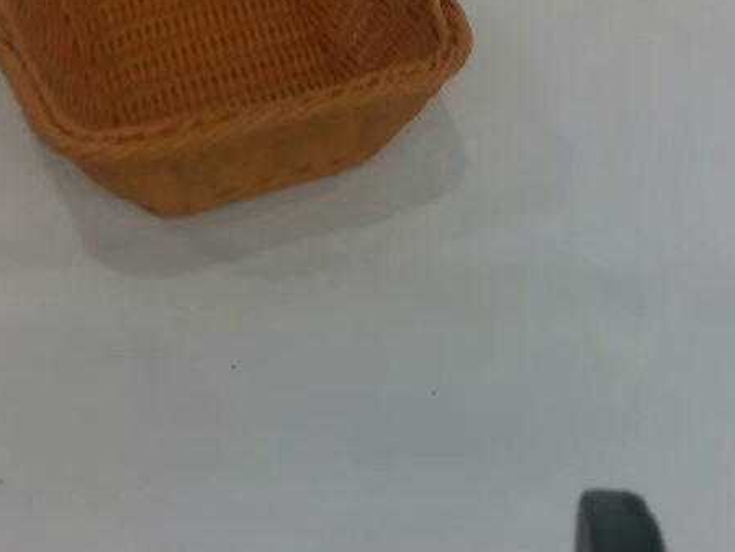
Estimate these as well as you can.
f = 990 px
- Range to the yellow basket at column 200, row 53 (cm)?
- 56.3 centimeters
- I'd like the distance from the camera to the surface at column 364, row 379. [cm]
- 46.5 centimeters
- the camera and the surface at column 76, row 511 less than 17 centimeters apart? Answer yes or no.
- no
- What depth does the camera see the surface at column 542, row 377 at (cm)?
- 47.0 centimeters
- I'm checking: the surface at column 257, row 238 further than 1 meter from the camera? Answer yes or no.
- no
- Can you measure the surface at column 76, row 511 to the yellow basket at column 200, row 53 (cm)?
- 26.4 centimeters
